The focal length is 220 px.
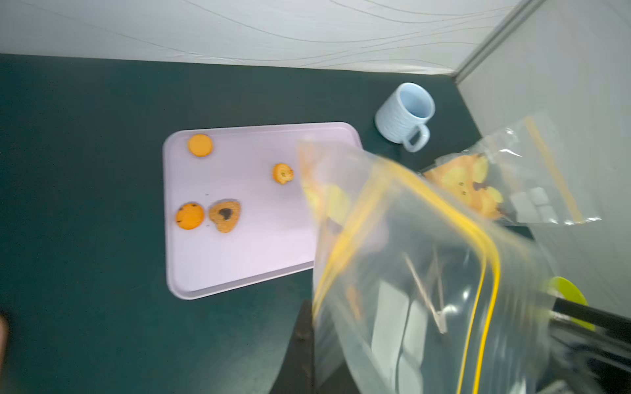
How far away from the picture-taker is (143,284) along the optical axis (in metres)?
0.318

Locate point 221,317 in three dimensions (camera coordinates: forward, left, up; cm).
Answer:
(32.8, 13.4, -17.6)

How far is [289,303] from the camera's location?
0.356m

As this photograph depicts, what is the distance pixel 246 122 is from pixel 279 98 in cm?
9.7

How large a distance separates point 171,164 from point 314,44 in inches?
15.32

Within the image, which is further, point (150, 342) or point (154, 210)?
point (154, 210)

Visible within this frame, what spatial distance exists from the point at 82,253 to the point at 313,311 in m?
0.400

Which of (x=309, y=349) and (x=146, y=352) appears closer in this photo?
(x=309, y=349)

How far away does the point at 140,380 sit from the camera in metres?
0.284

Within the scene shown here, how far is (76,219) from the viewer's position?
326mm

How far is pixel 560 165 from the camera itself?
1.189 feet

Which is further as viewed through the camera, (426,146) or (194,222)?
(426,146)

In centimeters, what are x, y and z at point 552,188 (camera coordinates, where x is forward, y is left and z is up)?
(36.5, -39.8, 0.1)

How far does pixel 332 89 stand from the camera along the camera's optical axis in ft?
1.785

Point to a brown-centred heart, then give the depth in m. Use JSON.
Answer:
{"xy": [224, 215], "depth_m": 0.369}

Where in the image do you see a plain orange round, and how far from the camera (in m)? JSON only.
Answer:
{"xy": [199, 144], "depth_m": 0.404}

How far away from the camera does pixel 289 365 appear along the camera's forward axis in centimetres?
6.3

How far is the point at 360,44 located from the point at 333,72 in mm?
86

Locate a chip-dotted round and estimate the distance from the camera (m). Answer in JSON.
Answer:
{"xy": [190, 216], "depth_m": 0.358}

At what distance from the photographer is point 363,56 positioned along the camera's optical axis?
576mm
